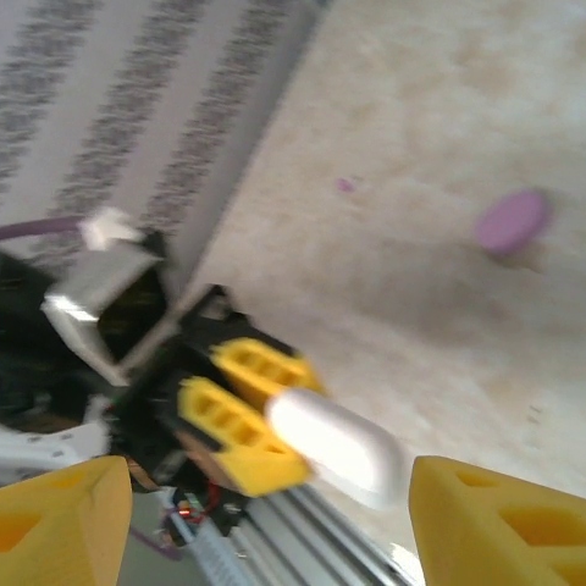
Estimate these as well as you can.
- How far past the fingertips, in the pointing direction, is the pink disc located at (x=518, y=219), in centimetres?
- Roughly 31.5 cm.
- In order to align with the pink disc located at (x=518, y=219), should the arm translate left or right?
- Right, no doubt.
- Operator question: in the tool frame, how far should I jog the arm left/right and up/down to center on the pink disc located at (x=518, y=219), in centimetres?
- The gripper should go 20.9 cm to the right and 4.1 cm down.
